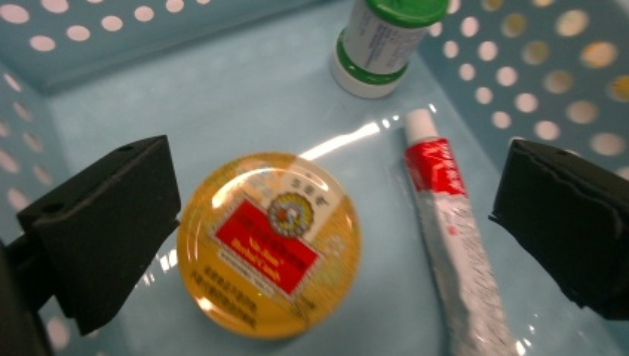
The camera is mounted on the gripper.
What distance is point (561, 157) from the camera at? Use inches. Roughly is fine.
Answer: 3 inches.
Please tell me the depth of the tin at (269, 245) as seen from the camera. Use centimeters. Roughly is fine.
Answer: 12 centimeters.
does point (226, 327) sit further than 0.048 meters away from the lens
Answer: Yes.
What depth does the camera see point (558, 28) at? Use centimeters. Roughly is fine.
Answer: 12 centimeters.
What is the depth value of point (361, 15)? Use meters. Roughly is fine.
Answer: 0.13 meters.
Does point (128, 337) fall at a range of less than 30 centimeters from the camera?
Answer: Yes.
